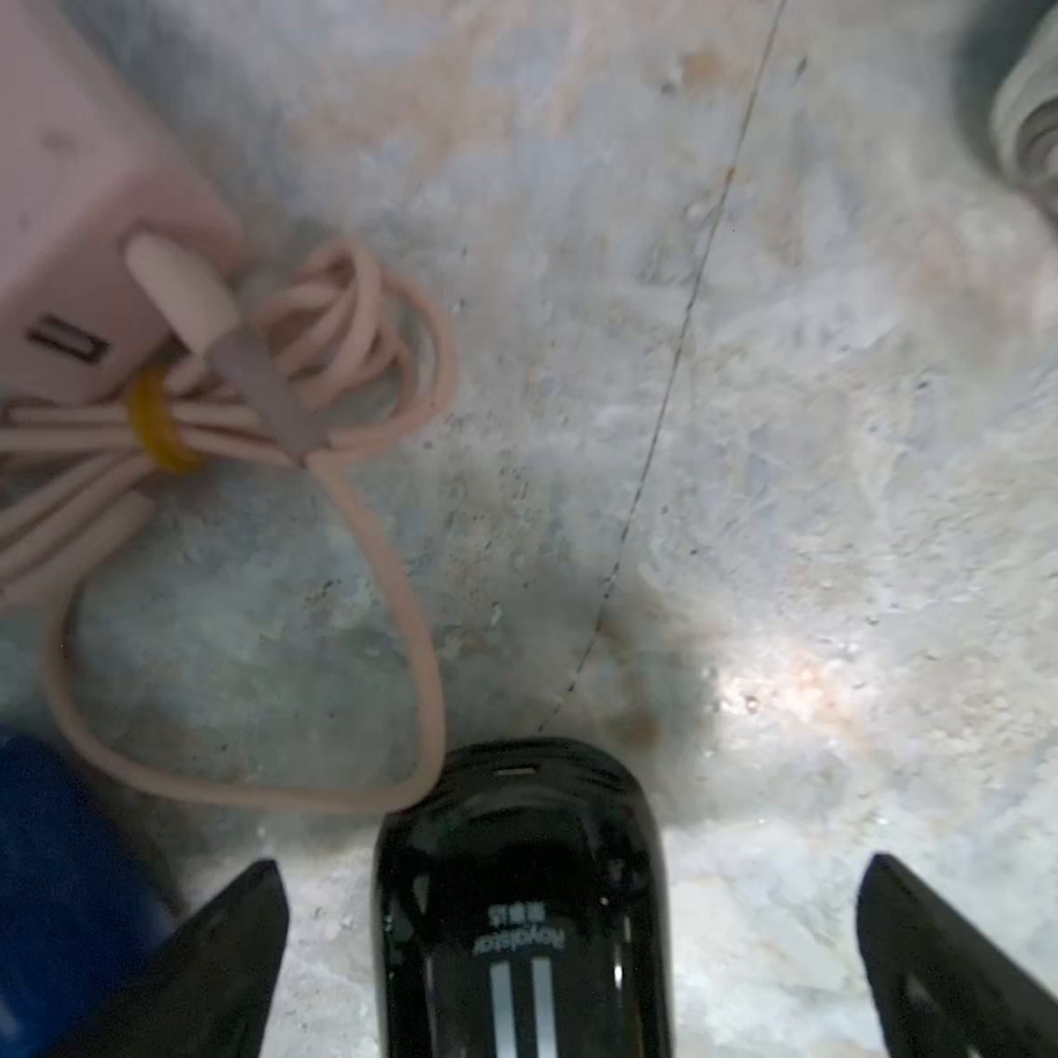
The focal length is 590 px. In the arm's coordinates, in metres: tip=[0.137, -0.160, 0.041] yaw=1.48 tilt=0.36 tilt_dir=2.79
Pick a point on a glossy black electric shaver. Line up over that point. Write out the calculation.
Glossy black electric shaver: at (523, 915)
Spot straight below the gripper: (564, 827)
Gap right in the image ≈ -0.008 m
Gap up in the image ≈ -0.013 m
Image right, in the arm's axes = (cos(yaw), sin(yaw)) = (cos(1.48), sin(1.48)) = (0.091, 0.996)
Image up, in the arm's axes = (-sin(yaw), cos(yaw)) = (-0.996, 0.091)
Move = gap right × image right + gap up × image up = -0.008 × (0.091, 0.996) + (-0.013) × (-0.996, 0.091) = (0.012, -0.009) m
Target = tip + move = (0.137, -0.160) + (0.012, -0.009) = (0.149, -0.169) m
Length of the move = √(0.012² + (-0.009)²) = 0.015 m
Lined up to begin with (within 0.02 m)? 0.015 < 0.02, so yes
